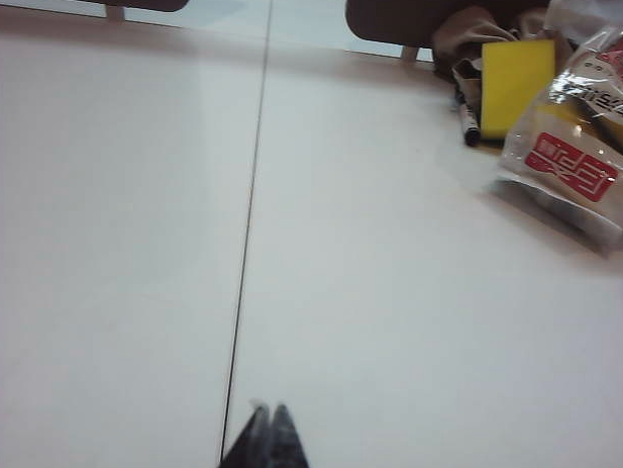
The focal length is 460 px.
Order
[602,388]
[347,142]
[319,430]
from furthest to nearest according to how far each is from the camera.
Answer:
[347,142]
[602,388]
[319,430]

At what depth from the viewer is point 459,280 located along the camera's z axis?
12.14 inches

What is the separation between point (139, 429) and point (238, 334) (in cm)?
6.6

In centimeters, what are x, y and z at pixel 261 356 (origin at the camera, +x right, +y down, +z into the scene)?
(-2.6, 6.3, 23.9)

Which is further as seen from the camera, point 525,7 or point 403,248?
point 525,7

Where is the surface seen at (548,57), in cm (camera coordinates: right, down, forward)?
(24.2, -18.1, 46.9)

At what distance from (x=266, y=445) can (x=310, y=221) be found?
256mm

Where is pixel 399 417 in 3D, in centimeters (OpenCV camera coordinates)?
(4.3, 8.9, 22.3)

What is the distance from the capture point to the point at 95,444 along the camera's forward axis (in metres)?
0.194

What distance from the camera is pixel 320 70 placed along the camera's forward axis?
1.926ft

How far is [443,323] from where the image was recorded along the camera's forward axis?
275mm

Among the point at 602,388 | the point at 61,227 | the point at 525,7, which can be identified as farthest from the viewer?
the point at 525,7

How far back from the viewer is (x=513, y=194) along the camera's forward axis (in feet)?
1.346

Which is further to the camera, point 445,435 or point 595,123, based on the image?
point 595,123

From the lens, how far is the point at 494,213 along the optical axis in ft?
1.250

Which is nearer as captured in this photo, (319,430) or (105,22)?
(319,430)

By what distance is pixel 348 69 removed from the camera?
606 millimetres

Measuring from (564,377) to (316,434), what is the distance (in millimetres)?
148

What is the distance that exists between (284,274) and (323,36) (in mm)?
526

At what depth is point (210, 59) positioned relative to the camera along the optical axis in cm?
55.9

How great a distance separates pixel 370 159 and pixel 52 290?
27.8cm

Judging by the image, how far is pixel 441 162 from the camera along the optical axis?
0.440 metres
